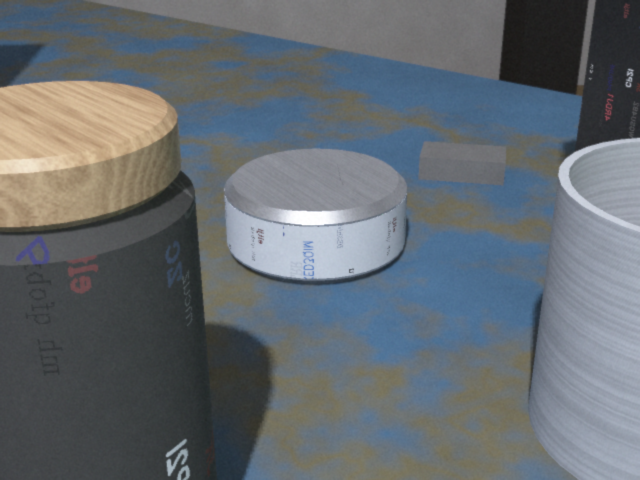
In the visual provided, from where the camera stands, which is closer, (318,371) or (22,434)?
(22,434)

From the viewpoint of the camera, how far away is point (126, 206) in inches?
6.70

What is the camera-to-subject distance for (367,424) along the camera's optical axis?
285 mm

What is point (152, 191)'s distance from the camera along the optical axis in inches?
6.89

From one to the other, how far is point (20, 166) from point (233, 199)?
0.22 meters

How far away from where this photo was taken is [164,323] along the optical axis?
0.18 m

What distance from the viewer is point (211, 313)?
1.150 ft

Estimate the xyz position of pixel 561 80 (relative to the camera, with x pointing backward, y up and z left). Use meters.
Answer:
(-2.753, 0.521, -0.789)

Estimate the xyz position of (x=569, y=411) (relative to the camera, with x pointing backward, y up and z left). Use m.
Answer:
(-0.257, -0.052, -0.076)

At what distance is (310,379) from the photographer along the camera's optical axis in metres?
0.31

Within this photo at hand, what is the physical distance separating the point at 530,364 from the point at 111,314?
19.0cm

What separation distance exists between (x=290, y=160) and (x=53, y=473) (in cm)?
24.6

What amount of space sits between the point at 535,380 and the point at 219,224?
0.658 ft

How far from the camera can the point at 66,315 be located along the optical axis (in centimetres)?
17.0

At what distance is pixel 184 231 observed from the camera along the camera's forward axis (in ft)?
0.61

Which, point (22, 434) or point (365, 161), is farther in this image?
point (365, 161)
